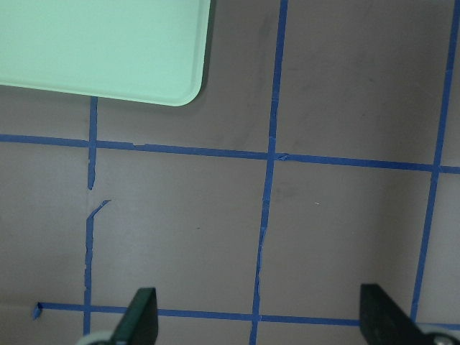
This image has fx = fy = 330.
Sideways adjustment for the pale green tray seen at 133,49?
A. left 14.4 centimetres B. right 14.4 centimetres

A

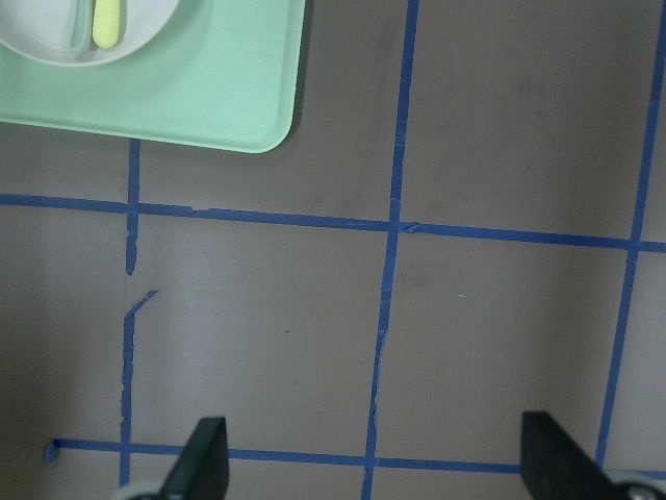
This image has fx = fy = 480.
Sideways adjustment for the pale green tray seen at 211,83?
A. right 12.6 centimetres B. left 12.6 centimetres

B

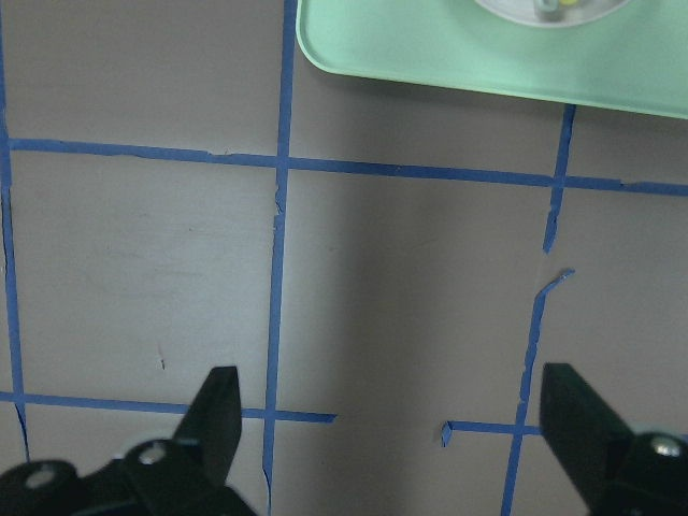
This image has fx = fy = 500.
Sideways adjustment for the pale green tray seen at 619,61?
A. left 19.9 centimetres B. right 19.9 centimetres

B

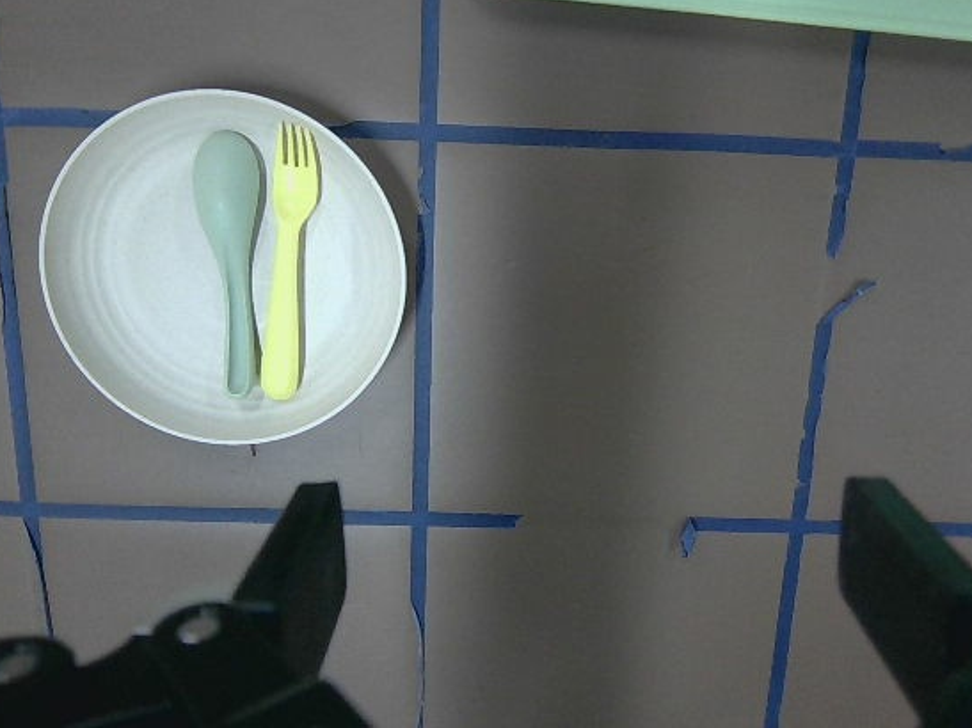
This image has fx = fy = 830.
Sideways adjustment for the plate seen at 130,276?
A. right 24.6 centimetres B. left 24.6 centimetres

B

